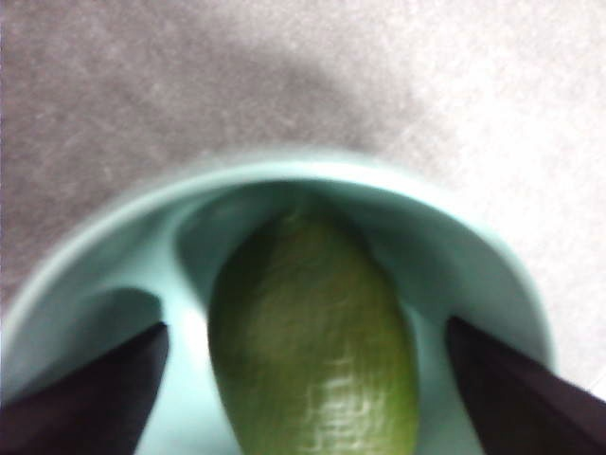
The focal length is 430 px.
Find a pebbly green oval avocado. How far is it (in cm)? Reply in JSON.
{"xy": [310, 336], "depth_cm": 9.0}
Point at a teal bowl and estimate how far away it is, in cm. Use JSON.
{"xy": [120, 275], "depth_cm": 11.1}
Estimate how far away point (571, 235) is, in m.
0.17
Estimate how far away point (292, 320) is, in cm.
9.2
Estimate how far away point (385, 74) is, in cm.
14.2
